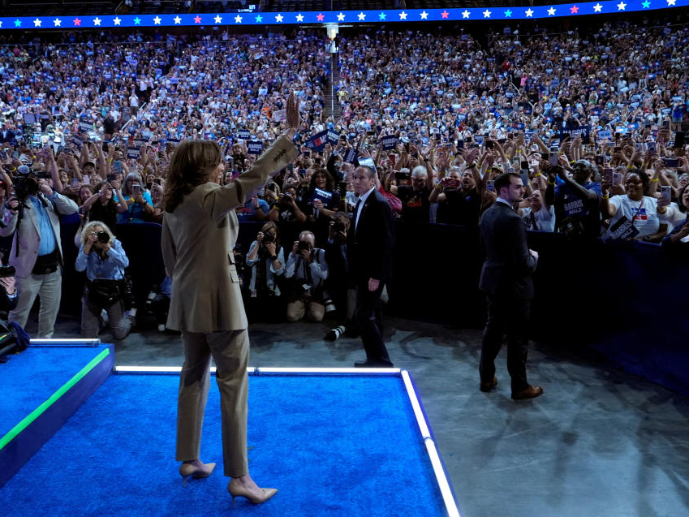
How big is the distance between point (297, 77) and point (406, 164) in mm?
17472

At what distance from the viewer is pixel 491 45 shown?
28.1 meters

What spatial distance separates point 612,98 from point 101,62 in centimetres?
2213

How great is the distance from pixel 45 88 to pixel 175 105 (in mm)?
6537

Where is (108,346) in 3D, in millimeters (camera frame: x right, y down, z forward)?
(-1958, 727, 4890)

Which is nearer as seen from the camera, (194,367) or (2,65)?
(194,367)

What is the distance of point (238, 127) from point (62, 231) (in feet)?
45.9

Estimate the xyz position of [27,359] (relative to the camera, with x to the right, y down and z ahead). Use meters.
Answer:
(-2.44, 0.78, 4.54)

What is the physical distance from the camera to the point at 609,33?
84.8ft

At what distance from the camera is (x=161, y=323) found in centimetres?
730

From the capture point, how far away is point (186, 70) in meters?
26.9

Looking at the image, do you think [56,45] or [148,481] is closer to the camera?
[148,481]

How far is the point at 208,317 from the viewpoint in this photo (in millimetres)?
2866

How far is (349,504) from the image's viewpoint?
3.17m

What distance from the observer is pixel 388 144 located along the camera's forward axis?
8902 mm

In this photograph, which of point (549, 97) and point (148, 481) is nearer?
point (148, 481)

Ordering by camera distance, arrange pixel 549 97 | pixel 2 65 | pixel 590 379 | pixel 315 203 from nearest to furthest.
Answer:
pixel 590 379, pixel 315 203, pixel 549 97, pixel 2 65

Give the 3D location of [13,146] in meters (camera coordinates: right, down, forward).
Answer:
(-9.14, -3.09, 16.24)

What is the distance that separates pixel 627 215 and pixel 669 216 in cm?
42

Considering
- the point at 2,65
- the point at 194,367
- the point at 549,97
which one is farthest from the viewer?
the point at 2,65

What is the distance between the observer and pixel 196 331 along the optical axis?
2865 millimetres

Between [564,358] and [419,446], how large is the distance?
3.02 m

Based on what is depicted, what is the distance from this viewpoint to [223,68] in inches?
1045
